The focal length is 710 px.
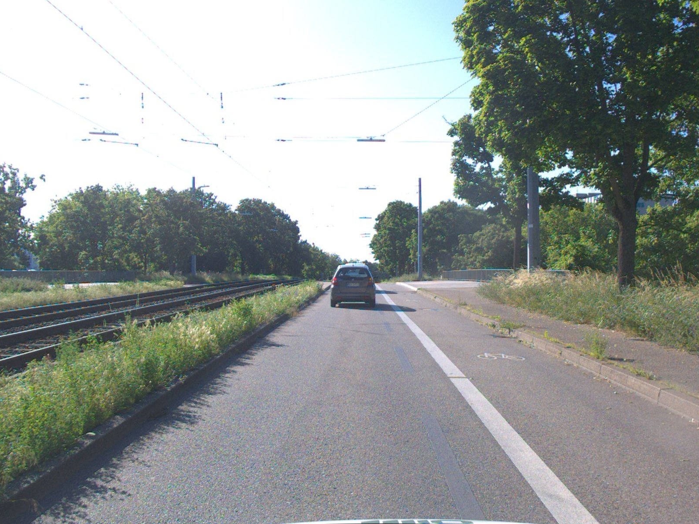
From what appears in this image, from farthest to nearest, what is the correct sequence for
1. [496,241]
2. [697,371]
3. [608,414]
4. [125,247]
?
[125,247]
[496,241]
[697,371]
[608,414]

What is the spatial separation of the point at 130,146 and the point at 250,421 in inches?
903

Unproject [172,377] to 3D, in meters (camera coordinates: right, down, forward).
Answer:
(-2.09, 1.31, 8.48)

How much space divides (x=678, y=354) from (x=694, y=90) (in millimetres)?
6699

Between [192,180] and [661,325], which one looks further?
[192,180]

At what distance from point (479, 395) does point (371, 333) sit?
296 inches

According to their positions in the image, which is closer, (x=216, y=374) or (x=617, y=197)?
(x=216, y=374)

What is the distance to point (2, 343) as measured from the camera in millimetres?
11969

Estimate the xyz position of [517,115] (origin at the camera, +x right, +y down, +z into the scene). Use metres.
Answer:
(3.77, -3.13, 15.68)

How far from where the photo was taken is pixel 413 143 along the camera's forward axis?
27.4m

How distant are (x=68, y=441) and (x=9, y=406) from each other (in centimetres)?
70

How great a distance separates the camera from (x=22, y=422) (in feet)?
17.4

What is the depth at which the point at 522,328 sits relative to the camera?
52.0 ft

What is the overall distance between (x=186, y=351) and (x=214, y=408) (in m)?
1.63

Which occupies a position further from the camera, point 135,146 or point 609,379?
point 135,146

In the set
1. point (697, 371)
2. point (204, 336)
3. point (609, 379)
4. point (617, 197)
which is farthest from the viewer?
point (617, 197)

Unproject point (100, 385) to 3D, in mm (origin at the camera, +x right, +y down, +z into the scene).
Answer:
(-2330, 1104, 6719)

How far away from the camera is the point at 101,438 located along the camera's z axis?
5.81m

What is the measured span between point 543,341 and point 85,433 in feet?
31.8

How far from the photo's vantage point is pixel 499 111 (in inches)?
693

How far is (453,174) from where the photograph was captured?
1134 inches

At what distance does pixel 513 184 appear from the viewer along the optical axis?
99.3ft

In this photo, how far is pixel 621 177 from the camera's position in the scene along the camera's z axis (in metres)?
17.6
